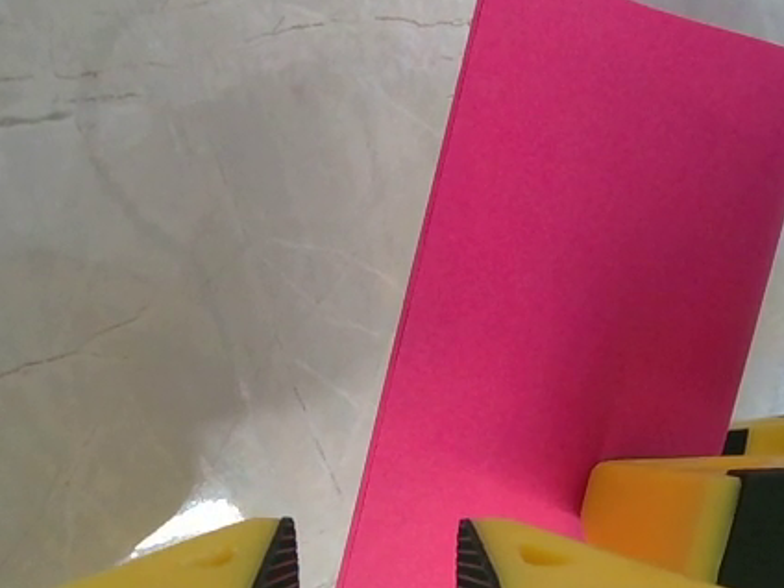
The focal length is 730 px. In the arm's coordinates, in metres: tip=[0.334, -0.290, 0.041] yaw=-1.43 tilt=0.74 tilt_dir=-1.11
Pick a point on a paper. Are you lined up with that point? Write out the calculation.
Paper: pixel (625, 139)
Where the gripper would land if it went straight down: (279, 489)
Error right in the picture ≈ 0.077 m
Error up in the picture ≈ 0.049 m
Picture right, in the arm's axes = (cos(yaw), sin(yaw)) = (cos(-1.43), sin(-1.43)) = (0.140, -0.990)
Picture up, in the arm's axes = (-sin(yaw), cos(yaw)) = (0.990, 0.140)
Move = error right × picture right + error up × picture up = 0.077 × (0.140, -0.990) + 0.049 × (0.990, 0.140) = (0.059, -0.069) m
New position = tip + move = (0.334, -0.290) + (0.059, -0.069) = (0.393, -0.359) m
Length of the move = √(0.059² + (-0.069)²) = 0.091 m
Lined up (within 0.02 m)? 0.091 ≥ 0.02, so no
